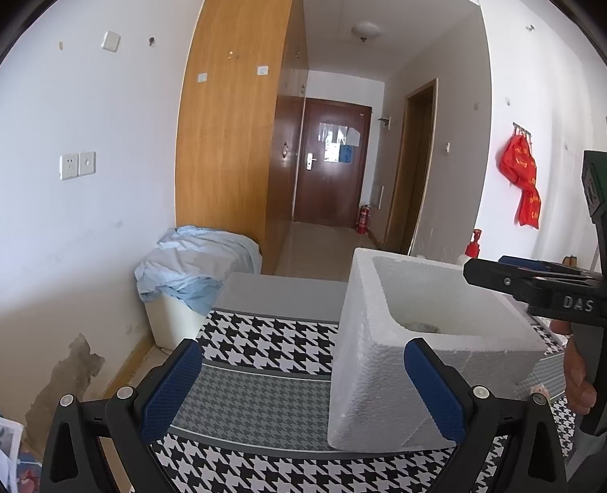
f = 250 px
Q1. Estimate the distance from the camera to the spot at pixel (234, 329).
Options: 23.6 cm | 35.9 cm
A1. 35.9 cm

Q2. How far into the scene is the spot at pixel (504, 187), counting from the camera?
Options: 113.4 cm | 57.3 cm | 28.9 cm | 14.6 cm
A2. 113.4 cm

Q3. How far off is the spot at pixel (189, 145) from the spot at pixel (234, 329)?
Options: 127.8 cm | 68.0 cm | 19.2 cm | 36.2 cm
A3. 127.8 cm

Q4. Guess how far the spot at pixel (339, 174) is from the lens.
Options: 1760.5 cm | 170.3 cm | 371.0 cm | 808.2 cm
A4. 371.0 cm

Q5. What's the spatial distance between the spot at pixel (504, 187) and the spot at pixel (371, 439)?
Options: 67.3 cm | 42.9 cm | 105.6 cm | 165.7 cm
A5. 165.7 cm

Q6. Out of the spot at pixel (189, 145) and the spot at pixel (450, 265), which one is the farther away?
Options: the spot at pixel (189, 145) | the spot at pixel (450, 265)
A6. the spot at pixel (189, 145)

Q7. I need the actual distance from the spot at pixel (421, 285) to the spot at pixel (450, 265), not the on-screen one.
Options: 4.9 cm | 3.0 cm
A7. 4.9 cm

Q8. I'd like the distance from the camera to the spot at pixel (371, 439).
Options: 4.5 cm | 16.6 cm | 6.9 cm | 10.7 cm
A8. 16.6 cm

